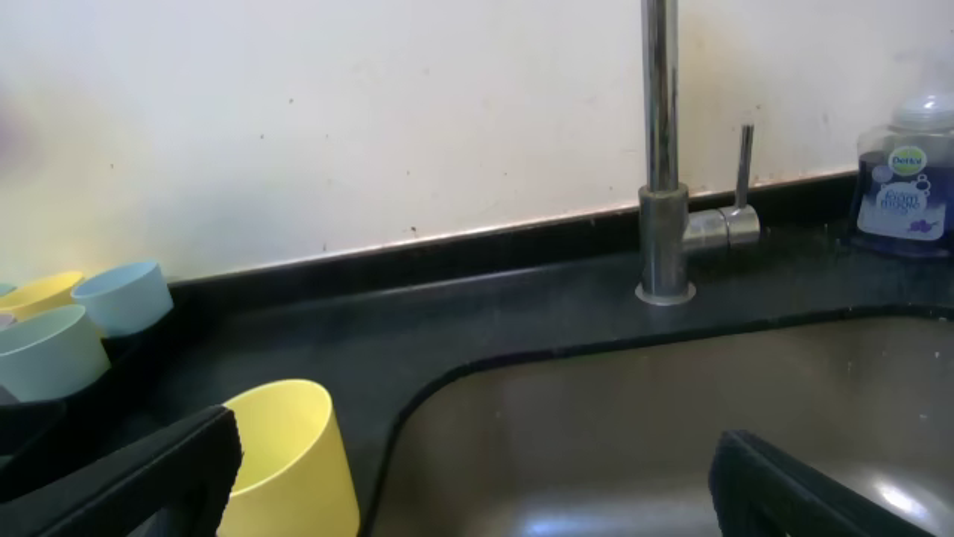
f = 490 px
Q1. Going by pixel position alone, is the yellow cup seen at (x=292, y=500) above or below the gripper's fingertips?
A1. The yellow cup seen at (x=292, y=500) appears below the gripper's fingertips in the image.

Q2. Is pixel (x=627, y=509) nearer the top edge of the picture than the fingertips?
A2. No.

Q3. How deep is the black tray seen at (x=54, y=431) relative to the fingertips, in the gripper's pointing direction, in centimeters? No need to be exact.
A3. 18 centimeters in the pointing direction.

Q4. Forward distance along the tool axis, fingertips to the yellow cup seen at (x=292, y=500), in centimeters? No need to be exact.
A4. The yellow cup seen at (x=292, y=500): 7 centimeters.

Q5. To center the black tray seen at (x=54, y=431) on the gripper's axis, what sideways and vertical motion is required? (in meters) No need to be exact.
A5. Go 0.31 meters left and 0.19 meters down.

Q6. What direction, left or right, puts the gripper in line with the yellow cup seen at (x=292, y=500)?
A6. Pretty sure it's left.

